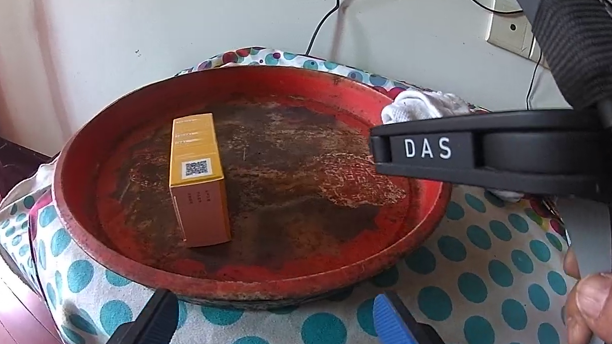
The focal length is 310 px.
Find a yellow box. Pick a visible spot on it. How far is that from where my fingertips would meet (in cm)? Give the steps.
Where the fingertips would meet: pixel (274, 286), depth ≈ 13.1 cm
Yellow box: pixel (198, 193), depth ≈ 16.1 cm
Forward = object depth − fingertip depth = 16.1 − 13.1 = 3.0 cm
Right of the fingertips ≈ -4.1 cm
Down from the fingertips ≈ -4.2 cm
Total distance = √(forward² + right² + down²) = √(3.0² + (-4.1)² + (-4.2)²) = 6.6 cm
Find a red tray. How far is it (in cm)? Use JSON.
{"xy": [317, 221], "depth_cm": 20.9}
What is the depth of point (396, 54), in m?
0.442
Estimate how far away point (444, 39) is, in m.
0.389
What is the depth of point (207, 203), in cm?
16.7
